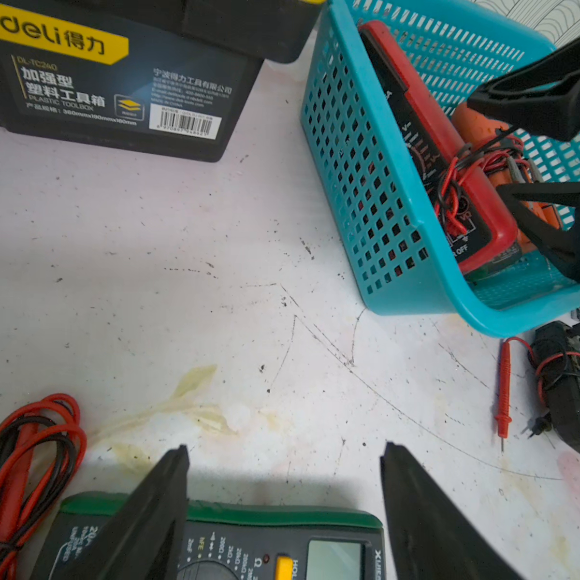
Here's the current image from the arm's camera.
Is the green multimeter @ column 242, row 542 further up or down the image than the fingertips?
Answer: down
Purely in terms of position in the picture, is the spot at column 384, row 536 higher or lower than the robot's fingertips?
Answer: lower
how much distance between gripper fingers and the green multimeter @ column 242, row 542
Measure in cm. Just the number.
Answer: 8.9
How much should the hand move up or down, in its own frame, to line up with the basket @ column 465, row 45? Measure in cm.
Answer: 13.8 up
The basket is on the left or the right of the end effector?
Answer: right
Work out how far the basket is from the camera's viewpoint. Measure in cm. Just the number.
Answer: 31.5
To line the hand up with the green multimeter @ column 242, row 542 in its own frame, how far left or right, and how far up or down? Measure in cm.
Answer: 2.1 left, then 8.3 down
